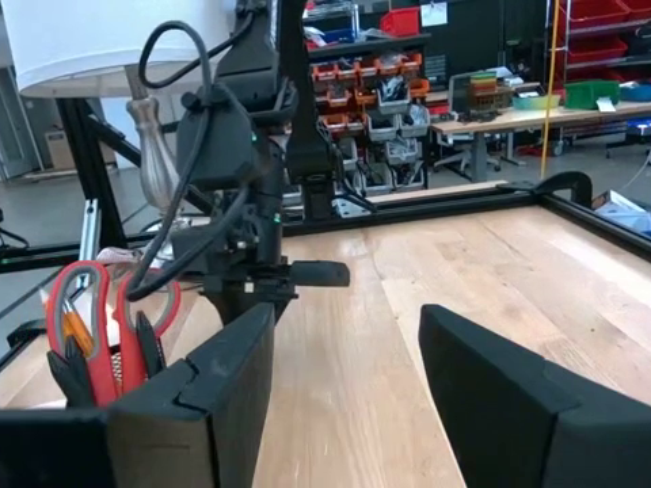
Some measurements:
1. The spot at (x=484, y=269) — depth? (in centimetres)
54
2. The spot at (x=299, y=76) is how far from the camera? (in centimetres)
62
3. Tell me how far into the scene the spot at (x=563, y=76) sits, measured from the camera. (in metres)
3.64
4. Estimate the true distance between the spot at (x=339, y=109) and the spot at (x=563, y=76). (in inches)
96
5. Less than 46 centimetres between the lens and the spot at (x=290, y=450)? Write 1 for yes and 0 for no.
1
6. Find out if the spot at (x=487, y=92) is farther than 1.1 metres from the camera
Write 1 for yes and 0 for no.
1
